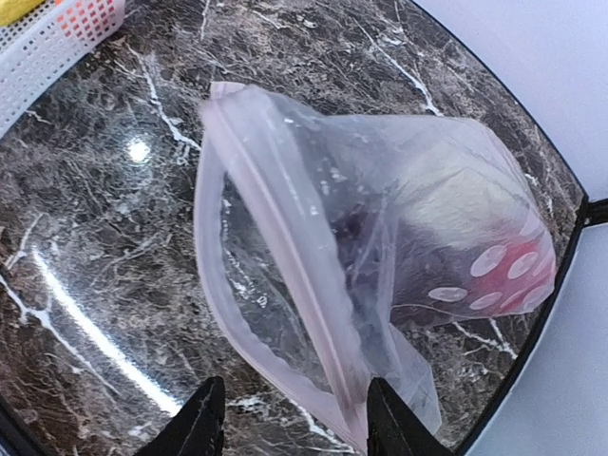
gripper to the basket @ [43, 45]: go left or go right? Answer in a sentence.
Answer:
From the hand's current position, the basket is to the left.
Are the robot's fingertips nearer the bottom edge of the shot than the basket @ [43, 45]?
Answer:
Yes.
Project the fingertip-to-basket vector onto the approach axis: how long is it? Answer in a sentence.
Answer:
Depth-wise, along the approach, the basket lies in front of the fingers by 7.5in.
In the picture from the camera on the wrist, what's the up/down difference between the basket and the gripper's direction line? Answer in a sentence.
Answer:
From the hand camera's perspective, the basket is offset from the gripper centerline by 6.0in up.
